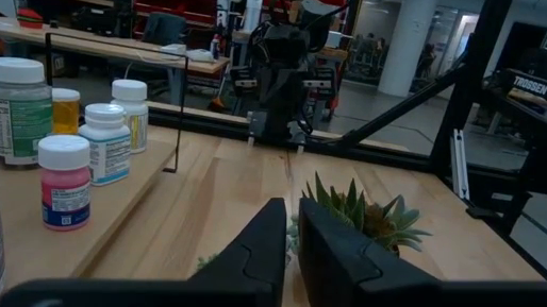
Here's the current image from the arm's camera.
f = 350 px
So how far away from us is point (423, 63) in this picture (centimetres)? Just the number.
496.2

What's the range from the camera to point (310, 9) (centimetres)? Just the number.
58.0

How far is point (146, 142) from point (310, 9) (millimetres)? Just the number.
346

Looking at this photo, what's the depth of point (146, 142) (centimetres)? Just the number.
48.2

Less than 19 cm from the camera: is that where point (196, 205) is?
no

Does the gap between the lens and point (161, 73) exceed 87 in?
yes

